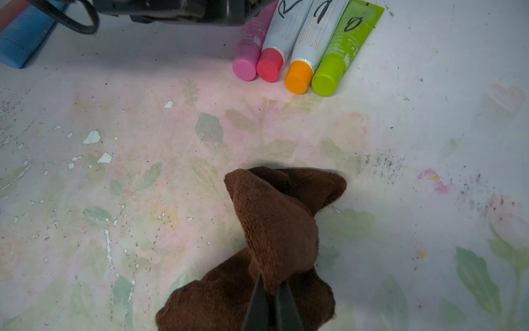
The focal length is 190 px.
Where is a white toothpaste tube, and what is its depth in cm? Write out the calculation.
Location: (326, 11)
Opposite edges: (298, 35), (325, 48)
Size in pixels = √((325 − 298)² + (48 − 35)²) = 30 px
Physical size ≈ 3.5 cm
Depth = focal length × physical size ÷ size in pixels = 190 × 3.5 ÷ 30 = 22.2 cm
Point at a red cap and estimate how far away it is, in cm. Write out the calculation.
Location: (270, 62)
Opposite edges: (258, 60), (281, 69)
Size in pixels = √((281 − 258)² + (69 − 60)²) = 25 px
Physical size ≈ 2.7 cm
Depth = focal length × physical size ÷ size in pixels = 190 × 2.7 ÷ 25 = 20.5 cm
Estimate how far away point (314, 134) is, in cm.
21.1
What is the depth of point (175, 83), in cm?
24.9
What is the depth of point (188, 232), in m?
0.192
